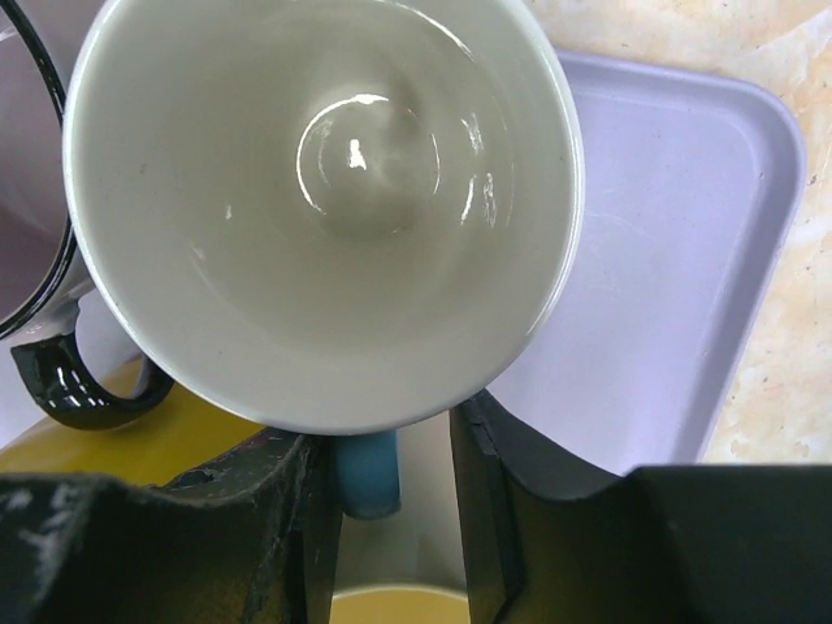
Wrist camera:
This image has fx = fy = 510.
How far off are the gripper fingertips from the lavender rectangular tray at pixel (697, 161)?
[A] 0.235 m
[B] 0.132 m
[B]
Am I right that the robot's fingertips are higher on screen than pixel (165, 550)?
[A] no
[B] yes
[B]
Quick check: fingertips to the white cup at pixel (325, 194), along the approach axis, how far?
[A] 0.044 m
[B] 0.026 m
[B]
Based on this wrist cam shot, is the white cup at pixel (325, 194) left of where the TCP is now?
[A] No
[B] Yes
[B]
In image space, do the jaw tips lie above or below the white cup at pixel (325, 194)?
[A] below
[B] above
[A]
